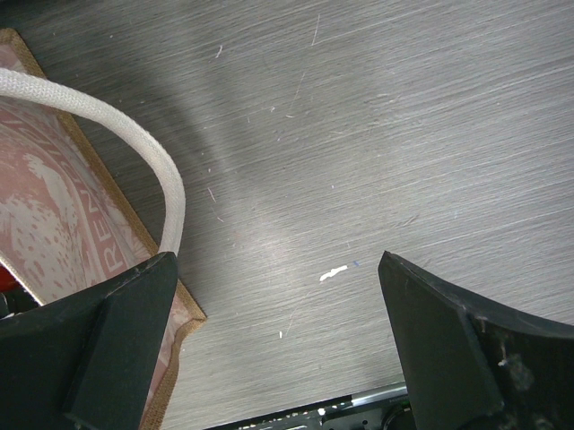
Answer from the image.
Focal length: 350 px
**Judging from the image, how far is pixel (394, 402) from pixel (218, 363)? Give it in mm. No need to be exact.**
Measured point to point, pixel (394, 402) and pixel (218, 363) are 207 mm apart.

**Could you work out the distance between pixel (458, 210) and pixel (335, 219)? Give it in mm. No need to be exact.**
A string stretched from pixel (458, 210) to pixel (335, 219) would measure 126 mm.

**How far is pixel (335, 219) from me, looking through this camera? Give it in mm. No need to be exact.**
The camera sees pixel (335, 219) at a depth of 362 mm.

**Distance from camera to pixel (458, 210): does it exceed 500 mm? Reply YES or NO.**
NO

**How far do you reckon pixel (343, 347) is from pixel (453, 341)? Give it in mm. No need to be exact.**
The direct distance between pixel (343, 347) and pixel (453, 341) works out to 328 mm.

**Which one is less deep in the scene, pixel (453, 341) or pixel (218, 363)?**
Of pixel (453, 341) and pixel (218, 363), the one in front from the camera's view is pixel (453, 341).

